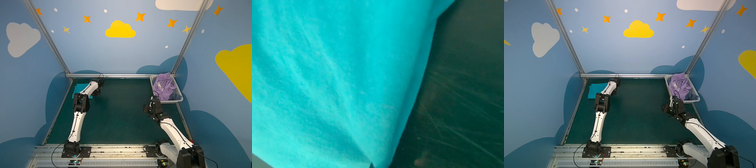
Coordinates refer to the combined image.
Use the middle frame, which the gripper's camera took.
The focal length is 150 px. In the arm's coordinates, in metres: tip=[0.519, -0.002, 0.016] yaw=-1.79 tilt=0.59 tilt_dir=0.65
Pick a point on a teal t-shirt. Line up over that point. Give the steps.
Teal t-shirt: pixel (310, 47)
Going straight down, the gripper lands at: (384, 151)
Offset right in the image: about -0.029 m
Offset up in the image: about 0.062 m
Image right, in the arm's axes = (cos(yaw), sin(yaw)) = (cos(-1.79), sin(-1.79)) = (-0.217, -0.976)
Image up, in the arm's axes = (-sin(yaw), cos(yaw)) = (0.976, -0.217)
Move = offset right * image right + offset up * image up = -0.029 * (-0.217, -0.976) + 0.062 * (0.976, -0.217) = (0.067, 0.015) m
Target = tip + move = (0.519, -0.002) + (0.067, 0.015) = (0.586, 0.013) m
Length of the move = sqrt(0.067^2 + 0.015^2) = 0.069 m
Lined up before moving (within 0.02 m)? 0.069 >= 0.02, so no
